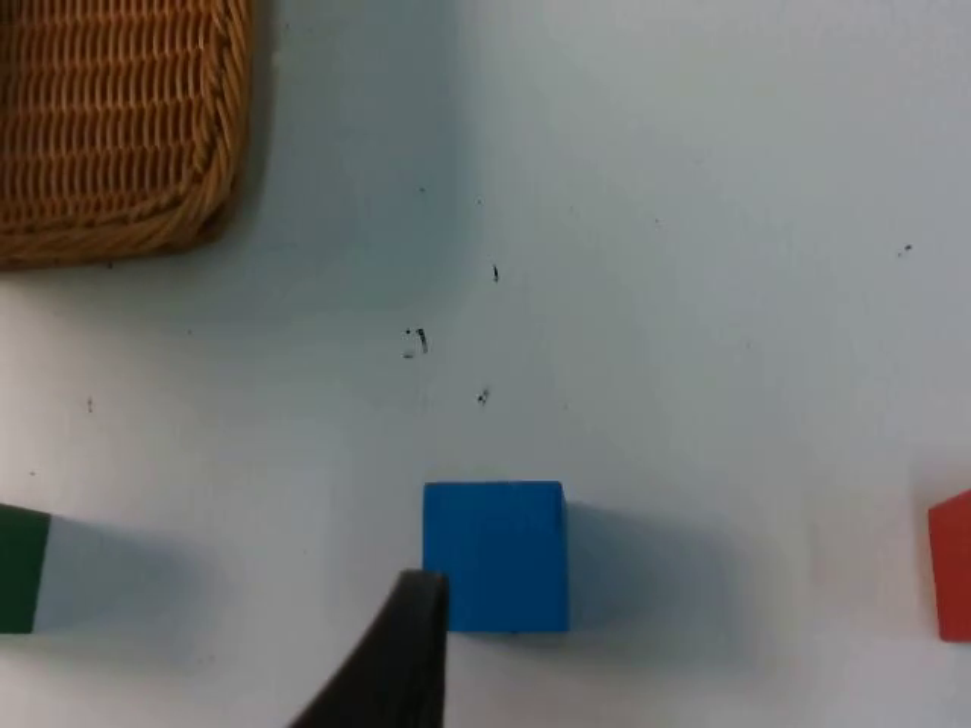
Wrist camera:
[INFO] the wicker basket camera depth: 17.3 inches
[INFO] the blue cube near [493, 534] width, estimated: 1.9 inches
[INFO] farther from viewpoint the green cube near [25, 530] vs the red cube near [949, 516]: the green cube
